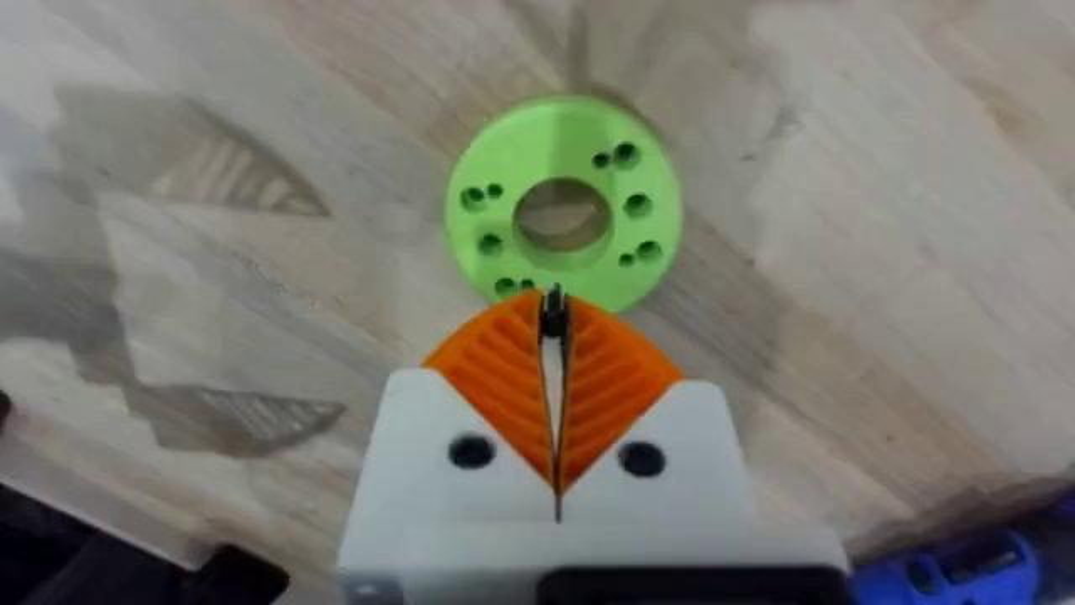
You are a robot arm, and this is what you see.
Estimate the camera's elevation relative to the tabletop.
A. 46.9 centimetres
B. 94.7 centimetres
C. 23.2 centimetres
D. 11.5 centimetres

C

